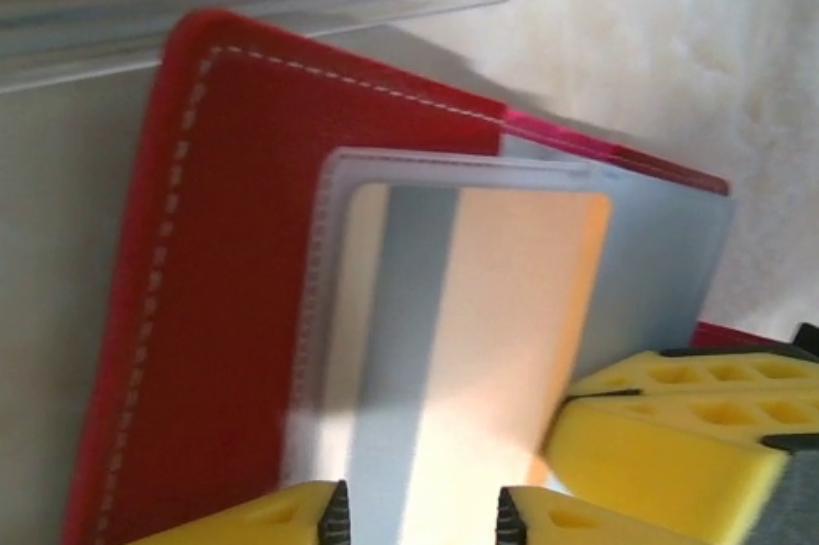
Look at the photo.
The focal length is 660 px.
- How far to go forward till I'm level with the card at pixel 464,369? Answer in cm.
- Roughly 2.5 centimeters ahead of the tips.
